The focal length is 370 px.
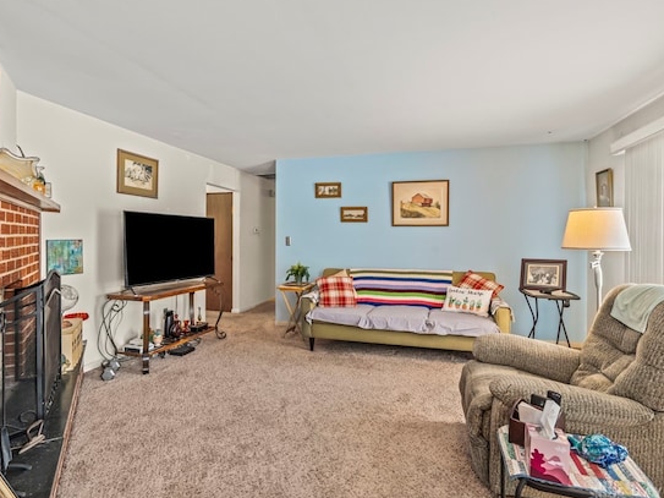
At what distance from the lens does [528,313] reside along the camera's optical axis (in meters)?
4.21

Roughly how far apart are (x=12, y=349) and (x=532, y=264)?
435 cm

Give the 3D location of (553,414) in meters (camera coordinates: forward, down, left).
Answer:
(1.34, 0.61, -0.81)

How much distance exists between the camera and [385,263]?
464cm

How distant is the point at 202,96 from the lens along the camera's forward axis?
9.00 feet

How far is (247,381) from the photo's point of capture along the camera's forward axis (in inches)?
121

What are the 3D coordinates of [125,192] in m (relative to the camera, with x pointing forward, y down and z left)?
(3.59, -0.55, 2.01)

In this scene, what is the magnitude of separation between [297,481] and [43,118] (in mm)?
3164

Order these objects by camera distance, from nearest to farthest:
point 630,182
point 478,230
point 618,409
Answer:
point 618,409 < point 630,182 < point 478,230

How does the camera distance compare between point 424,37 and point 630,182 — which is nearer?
point 424,37

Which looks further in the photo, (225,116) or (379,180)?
(379,180)

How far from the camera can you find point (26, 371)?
6.43 ft

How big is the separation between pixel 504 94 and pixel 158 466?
10.6 ft

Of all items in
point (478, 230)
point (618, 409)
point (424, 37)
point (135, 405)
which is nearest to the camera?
point (618, 409)

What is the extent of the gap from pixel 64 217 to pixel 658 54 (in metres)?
4.27

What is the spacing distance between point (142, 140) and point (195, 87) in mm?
1543

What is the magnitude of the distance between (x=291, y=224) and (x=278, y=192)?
0.47 m

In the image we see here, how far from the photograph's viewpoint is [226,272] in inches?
227

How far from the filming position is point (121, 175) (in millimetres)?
3536

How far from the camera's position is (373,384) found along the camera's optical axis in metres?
2.99

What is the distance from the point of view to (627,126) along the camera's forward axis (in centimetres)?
319

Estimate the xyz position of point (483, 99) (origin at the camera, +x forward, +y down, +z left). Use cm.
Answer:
(280, -113, -115)
